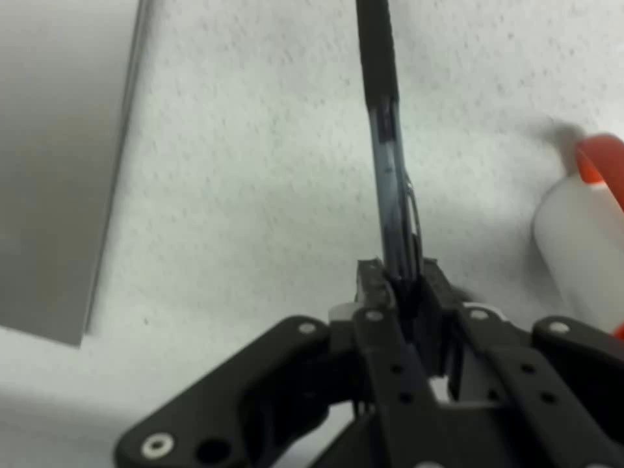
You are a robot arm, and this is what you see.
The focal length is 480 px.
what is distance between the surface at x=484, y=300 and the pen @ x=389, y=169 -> 21.8 centimeters.
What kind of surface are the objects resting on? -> A pale, speckled surface
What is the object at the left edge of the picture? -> A flat grey panel with straight edges
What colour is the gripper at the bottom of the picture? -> Black
